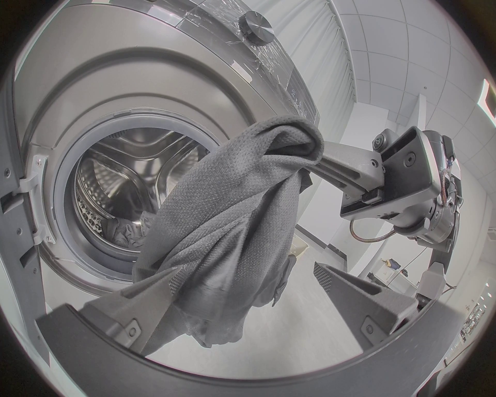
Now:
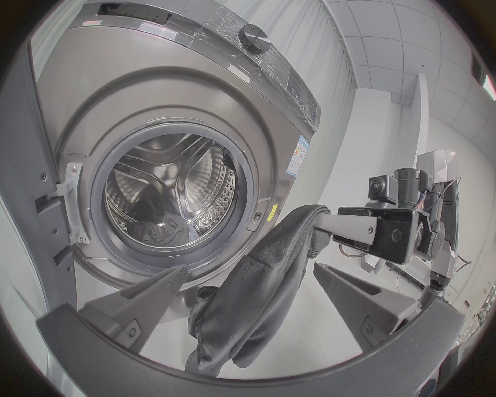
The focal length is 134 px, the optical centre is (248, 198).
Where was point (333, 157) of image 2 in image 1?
hidden
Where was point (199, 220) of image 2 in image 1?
hidden
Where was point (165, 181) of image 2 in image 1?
[145, 178]
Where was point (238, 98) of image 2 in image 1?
[229, 93]
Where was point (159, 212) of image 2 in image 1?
[138, 209]
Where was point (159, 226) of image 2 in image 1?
[135, 225]
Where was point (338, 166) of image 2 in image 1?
hidden
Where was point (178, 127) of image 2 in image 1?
[152, 120]
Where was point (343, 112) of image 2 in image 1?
[339, 124]
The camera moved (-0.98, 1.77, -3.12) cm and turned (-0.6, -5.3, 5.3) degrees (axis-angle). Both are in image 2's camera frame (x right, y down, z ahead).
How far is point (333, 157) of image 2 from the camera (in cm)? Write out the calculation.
In image 1: hidden, so can't triangulate
Depth ≈ 202.0 cm
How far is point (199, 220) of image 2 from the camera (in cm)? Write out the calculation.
In image 1: hidden, so can't triangulate
Depth ≈ 56.3 cm
